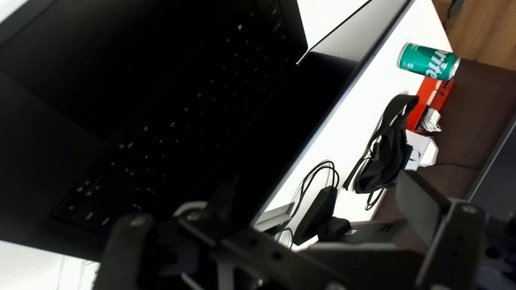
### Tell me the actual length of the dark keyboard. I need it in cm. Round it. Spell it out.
Twenty-nine centimetres.

